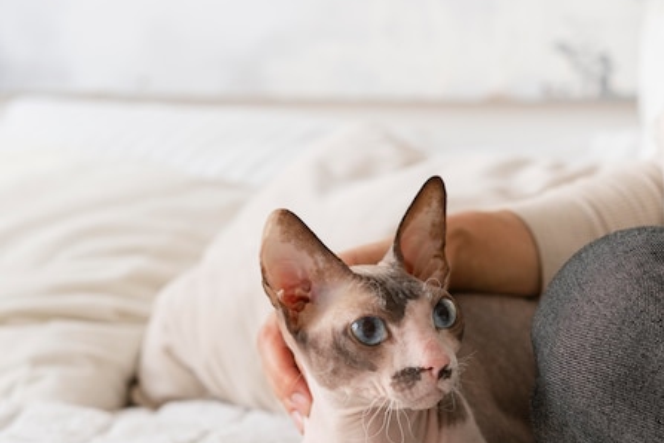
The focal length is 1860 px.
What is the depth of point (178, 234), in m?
2.083
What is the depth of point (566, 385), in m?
1.242
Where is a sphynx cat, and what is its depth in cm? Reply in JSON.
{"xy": [404, 391], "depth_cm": 119.9}
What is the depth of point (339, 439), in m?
1.282
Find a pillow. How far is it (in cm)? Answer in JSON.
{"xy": [342, 219], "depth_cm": 175.6}
